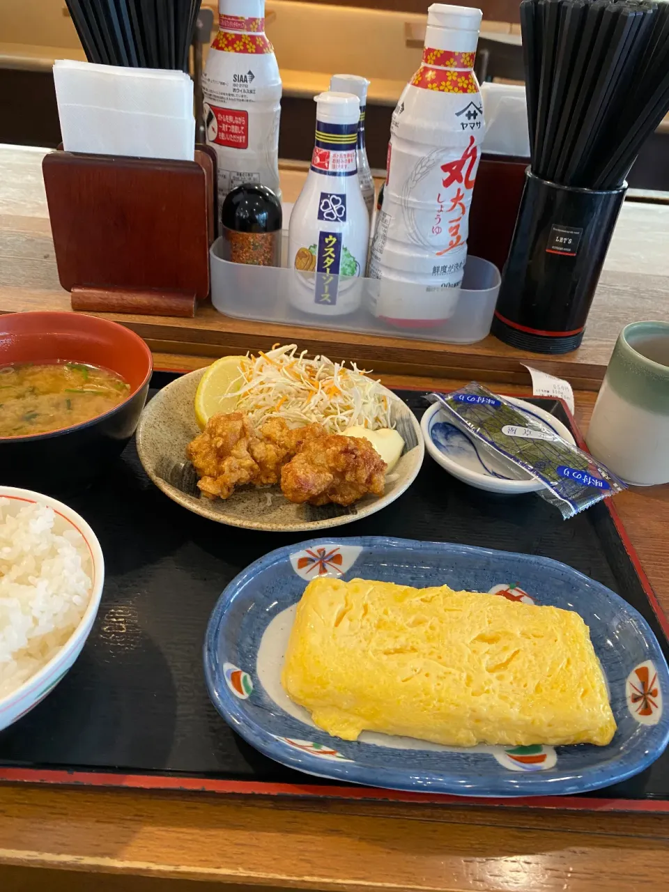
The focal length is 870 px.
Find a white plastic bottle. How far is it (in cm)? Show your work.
Pixel: (331, 215)
Opposite edges: (324, 315), (338, 94)
Size in the image = sqrt((338 - 324)^2 + (315 - 94)^2) = 221 px
True size: about 15.1 cm
Depth = focal length * true size / size in the image = 870 * 15.1 / 221 = 59.4 cm
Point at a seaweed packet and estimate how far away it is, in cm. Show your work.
Pixel: (529, 449)
Opposite edges: (432, 394), (605, 497)
Size in the image = sqrt((605 - 432)^2 + (497 - 394)^2) = 201 px
True size: about 12.1 cm
Depth = focal length * true size / size in the image = 870 * 12.1 / 201 = 52.4 cm
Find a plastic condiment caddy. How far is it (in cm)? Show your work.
Pixel: (282, 289)
Opposite edges: (212, 289), (493, 311)
Size in the image = sqrt((493 - 212)^2 + (311 - 289)^2) = 282 px
True size: about 20.1 cm
Depth = focal length * true size / size in the image = 870 * 20.1 / 282 = 62.0 cm
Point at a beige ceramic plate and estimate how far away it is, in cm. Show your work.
Pixel: (249, 500)
Opposite edges: (139, 451), (401, 491)
Size in the image = sqrt((401 - 139)^2 + (491 - 451)^2) = 265 px
True size: about 15.0 cm
Depth = focal length * true size / size in the image = 870 * 15.0 / 265 = 49.2 cm
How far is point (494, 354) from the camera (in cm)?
61.5
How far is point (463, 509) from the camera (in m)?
0.503
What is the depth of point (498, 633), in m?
0.405
